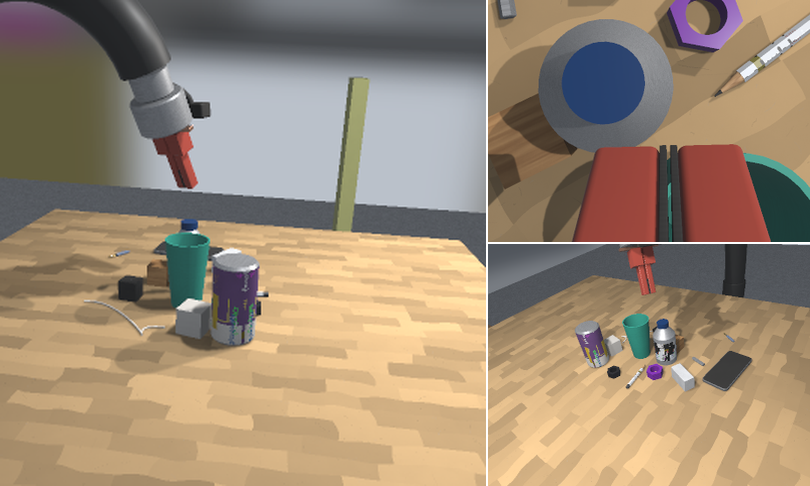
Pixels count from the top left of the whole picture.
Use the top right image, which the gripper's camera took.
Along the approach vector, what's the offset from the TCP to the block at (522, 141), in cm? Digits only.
13.5
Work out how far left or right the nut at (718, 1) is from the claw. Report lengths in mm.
right: 33
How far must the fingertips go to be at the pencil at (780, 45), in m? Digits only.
0.209
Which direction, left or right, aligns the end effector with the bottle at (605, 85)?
left
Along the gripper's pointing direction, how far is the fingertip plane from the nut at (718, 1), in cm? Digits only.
19.7
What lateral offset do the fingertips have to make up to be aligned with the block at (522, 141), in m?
left: 0.074
